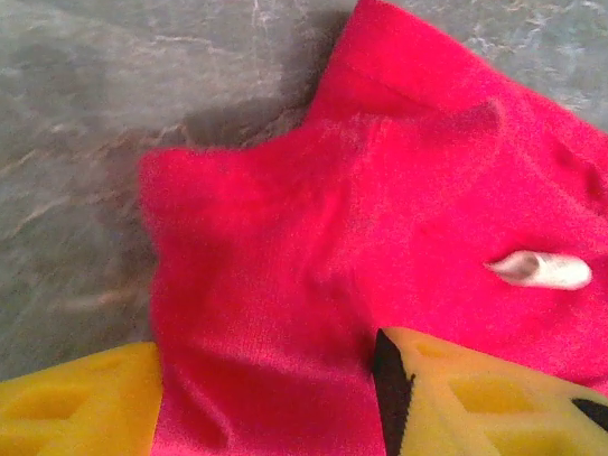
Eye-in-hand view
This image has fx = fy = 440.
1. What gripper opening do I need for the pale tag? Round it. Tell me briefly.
1 cm or so.
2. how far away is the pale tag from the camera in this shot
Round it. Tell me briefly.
Depth: 13 cm.
